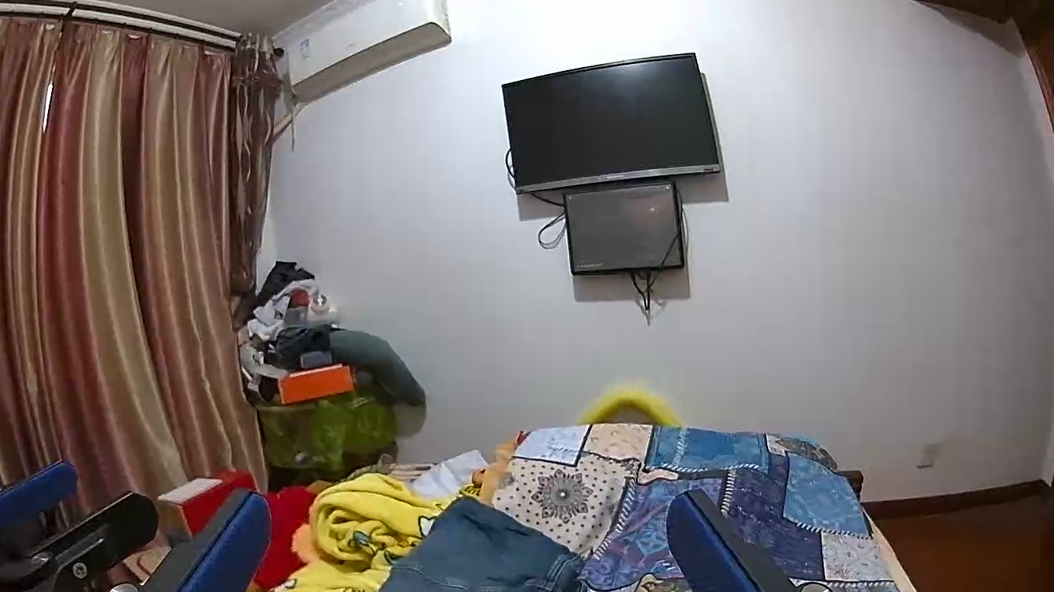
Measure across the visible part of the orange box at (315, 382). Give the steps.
True span ≈ 27.1 cm
Opposite edges: (279, 390), (351, 376)
Apparent span = √((351 - 279)² + (390 - 376)²) = 73 px
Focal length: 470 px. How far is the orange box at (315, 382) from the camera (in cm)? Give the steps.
Depth = focal length × true span / apparent span = 470 × 27.1 / 73 = 174.5 cm
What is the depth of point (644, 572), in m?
0.579
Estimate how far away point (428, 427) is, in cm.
203.3
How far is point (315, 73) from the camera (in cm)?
178.4
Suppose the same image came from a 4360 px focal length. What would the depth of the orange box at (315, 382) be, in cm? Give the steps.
Depth = focal length × true span / apparent span = 4360 × 27.1 / 73 = 1618.6 cm
